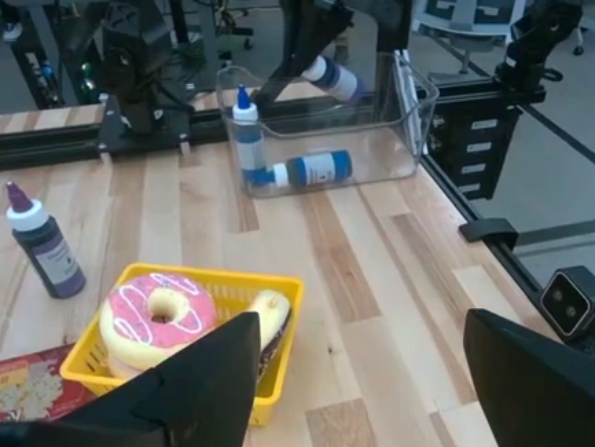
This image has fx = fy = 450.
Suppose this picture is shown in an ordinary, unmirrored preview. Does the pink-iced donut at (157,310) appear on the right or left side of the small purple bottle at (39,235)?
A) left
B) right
B
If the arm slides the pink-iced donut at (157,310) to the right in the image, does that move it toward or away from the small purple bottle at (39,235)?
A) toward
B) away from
B
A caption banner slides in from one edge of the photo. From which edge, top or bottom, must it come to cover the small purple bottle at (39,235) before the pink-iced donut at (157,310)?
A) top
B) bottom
A
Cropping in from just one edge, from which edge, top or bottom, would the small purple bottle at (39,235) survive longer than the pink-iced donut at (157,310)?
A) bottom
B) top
A
